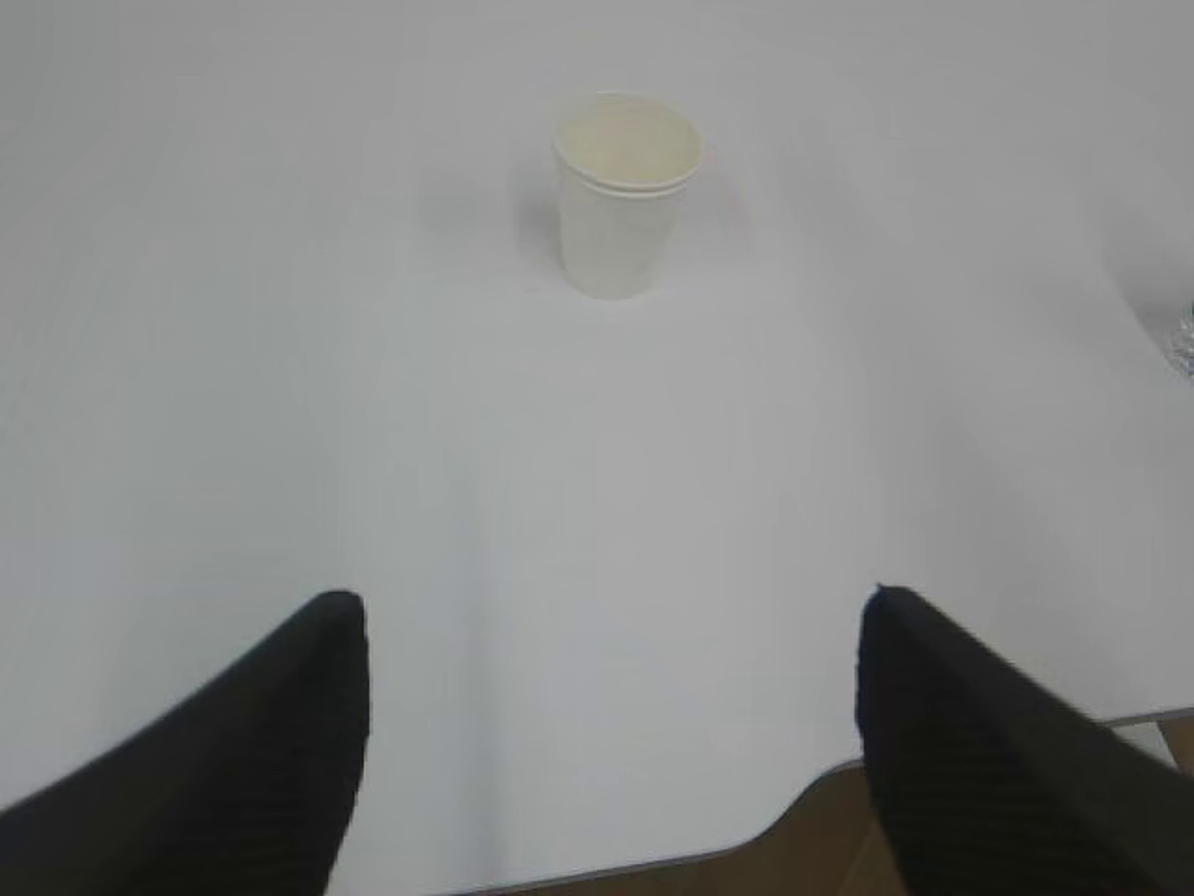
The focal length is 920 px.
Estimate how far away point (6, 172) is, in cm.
51.3
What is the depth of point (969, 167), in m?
0.592
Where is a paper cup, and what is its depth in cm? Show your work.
Position in the image: (627, 150)
Endpoints: (575, 283), (646, 98)
Span in the image = √((646 − 575)² + (283 − 98)²) = 198 px
True span ≈ 10.1 cm
Distance from the camera = focal length × true span / span in the image = 920 × 10.1 / 198 = 46.9 cm
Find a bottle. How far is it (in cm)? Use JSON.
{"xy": [1183, 336], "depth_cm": 52.2}
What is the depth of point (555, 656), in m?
0.386
